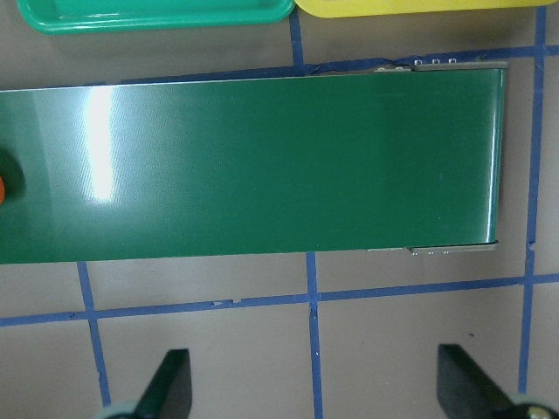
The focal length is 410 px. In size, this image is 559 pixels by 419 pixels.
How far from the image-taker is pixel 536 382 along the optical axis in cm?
47.3

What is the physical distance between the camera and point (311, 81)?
334mm

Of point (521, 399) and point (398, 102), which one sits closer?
point (398, 102)

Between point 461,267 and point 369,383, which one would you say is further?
point 369,383

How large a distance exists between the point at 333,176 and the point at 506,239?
0.223 meters

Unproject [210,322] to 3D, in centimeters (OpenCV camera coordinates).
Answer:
(-7.8, 12.6, 45.2)

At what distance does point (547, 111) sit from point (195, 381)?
0.477 meters

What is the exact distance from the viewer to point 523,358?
1.530 feet

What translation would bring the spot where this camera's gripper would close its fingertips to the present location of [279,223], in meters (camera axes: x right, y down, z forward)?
(-0.013, -0.046, 0.197)

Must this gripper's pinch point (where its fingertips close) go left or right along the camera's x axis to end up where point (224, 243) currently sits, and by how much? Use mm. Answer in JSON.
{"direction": "left", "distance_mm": 63}

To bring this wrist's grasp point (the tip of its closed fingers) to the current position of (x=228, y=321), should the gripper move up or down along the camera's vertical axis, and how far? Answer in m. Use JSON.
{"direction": "down", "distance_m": 0.067}

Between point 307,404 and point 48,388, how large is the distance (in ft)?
0.991

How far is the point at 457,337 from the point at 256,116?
0.335 metres

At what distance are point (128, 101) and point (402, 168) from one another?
237mm

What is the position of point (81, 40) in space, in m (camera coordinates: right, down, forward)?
(-0.192, -0.163, 0.389)

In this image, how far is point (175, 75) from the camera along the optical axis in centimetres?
39.7

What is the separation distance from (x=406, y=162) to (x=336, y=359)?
244 mm

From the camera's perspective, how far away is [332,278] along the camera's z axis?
0.443 metres

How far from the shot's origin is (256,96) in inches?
13.23

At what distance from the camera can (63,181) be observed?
35.0 cm

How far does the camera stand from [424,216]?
1.171 feet

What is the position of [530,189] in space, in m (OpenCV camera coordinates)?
(0.261, -0.021, 0.425)

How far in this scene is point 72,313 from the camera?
0.448 meters

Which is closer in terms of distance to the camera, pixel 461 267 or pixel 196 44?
pixel 196 44

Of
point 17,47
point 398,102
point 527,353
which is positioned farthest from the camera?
point 527,353

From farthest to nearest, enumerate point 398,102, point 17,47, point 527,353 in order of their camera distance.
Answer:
point 527,353 > point 17,47 > point 398,102

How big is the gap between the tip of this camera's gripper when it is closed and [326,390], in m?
0.350
